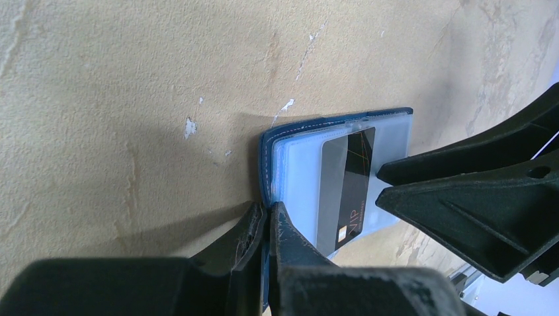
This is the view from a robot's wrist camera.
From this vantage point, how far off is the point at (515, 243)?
14.9 cm
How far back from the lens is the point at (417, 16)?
20.0 cm
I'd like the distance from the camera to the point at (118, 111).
10.2 cm
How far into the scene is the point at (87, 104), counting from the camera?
9.6 cm
